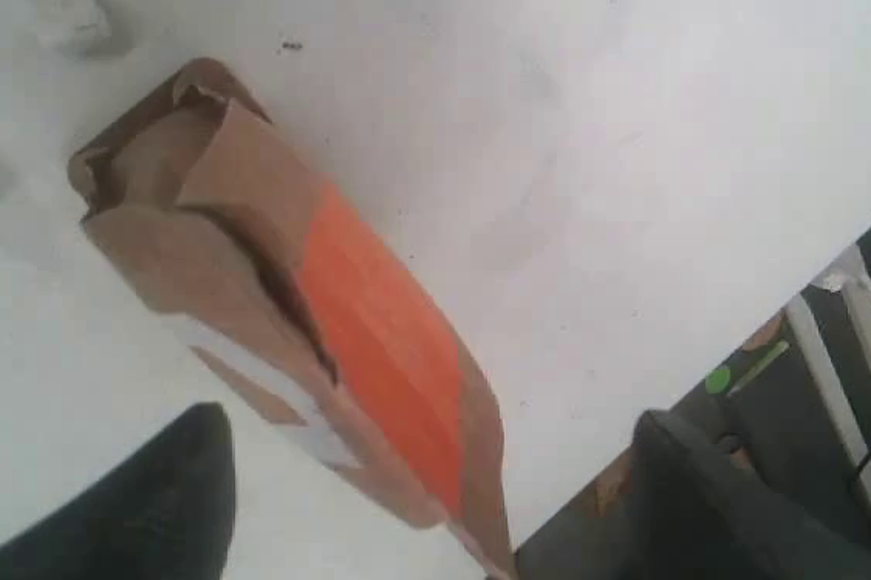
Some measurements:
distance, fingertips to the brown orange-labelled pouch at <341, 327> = 36 mm
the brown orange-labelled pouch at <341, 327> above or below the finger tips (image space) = above
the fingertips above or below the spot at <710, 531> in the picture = above
